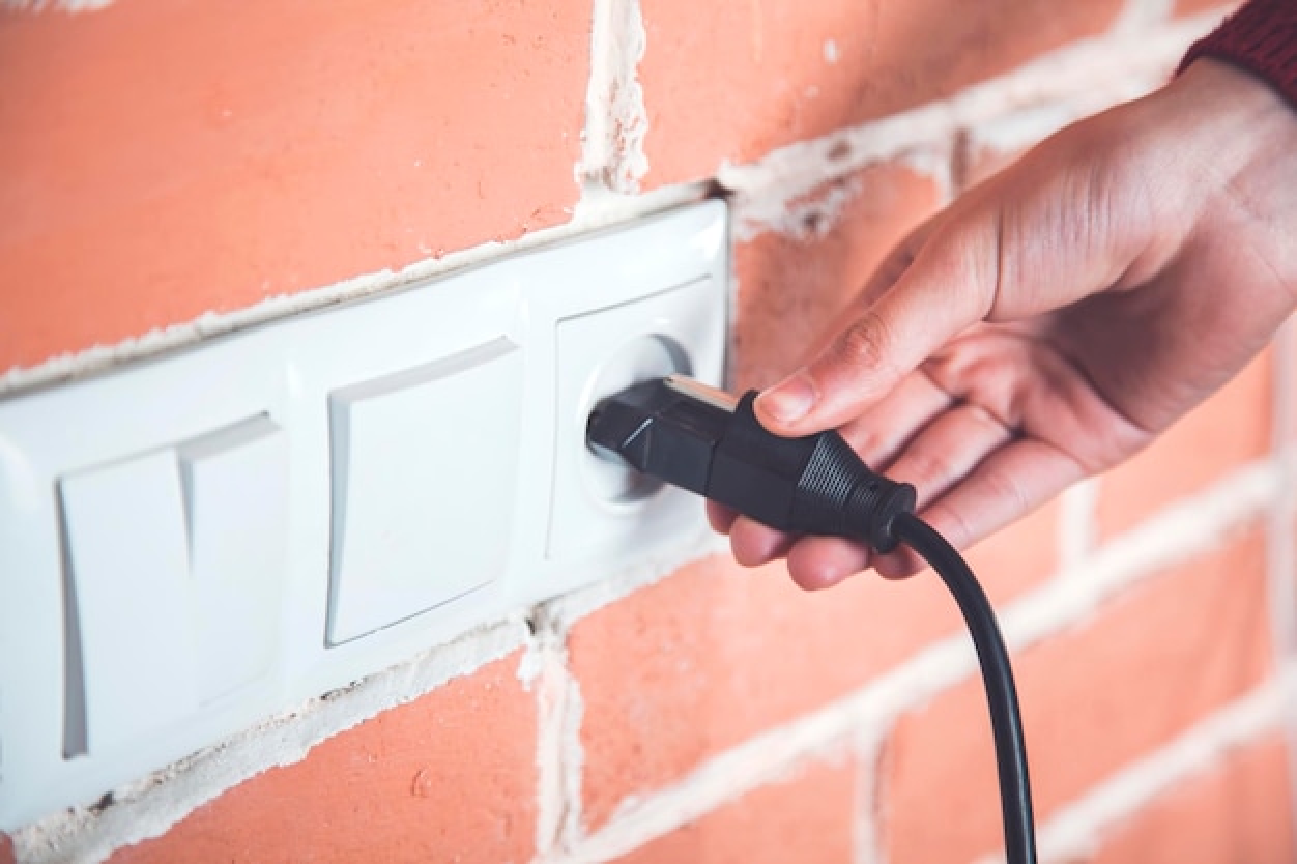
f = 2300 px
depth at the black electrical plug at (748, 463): 543 mm
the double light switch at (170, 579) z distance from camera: 474 mm
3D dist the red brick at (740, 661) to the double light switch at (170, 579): 210 mm
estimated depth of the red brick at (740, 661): 641 mm
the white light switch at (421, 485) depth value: 514 mm
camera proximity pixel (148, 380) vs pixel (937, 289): Pixel (148, 380)
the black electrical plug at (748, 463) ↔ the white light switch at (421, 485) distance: 80 mm
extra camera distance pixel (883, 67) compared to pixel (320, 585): 97 mm
